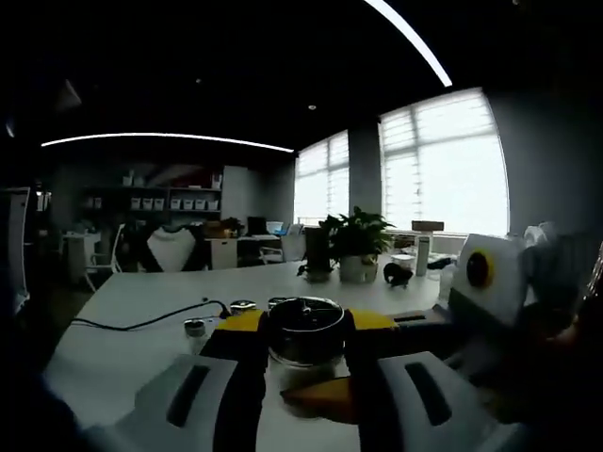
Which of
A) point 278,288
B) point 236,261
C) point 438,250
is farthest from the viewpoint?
point 236,261

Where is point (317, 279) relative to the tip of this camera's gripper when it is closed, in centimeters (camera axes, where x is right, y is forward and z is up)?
(5.0, 84.8, -22.5)

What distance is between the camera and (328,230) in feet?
3.477

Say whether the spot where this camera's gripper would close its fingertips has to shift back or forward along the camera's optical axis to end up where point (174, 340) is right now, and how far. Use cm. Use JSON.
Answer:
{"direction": "forward", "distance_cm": 21.1}

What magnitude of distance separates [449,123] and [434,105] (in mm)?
344

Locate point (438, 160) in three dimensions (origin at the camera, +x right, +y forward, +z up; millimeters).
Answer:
(1579, 1923, 771)

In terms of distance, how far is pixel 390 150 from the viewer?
2501 millimetres

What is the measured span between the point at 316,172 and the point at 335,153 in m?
0.635

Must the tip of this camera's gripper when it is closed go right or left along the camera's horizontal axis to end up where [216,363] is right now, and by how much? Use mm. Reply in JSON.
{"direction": "left", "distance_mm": 29}

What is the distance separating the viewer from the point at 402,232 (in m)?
2.322

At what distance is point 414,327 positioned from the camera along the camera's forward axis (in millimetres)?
114

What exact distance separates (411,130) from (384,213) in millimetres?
1231

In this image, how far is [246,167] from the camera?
17.338ft

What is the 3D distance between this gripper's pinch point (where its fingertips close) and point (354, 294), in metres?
0.696

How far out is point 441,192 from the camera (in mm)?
1928

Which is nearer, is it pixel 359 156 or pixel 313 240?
pixel 313 240

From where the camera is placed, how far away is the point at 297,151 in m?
4.300

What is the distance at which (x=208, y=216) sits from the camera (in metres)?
4.575

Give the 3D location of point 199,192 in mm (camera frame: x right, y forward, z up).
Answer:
(-2773, 4490, 815)

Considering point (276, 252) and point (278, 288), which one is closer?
point (278, 288)

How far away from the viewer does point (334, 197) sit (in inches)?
136.64

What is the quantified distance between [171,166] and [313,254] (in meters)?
4.911

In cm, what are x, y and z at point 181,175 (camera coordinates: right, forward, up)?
(-325.2, 424.8, 125.7)

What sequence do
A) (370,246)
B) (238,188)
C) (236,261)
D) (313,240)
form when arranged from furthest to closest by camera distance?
(238,188) → (236,261) → (313,240) → (370,246)

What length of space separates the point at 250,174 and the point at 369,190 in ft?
12.206

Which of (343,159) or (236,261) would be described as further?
(343,159)

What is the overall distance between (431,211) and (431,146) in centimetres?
81.8
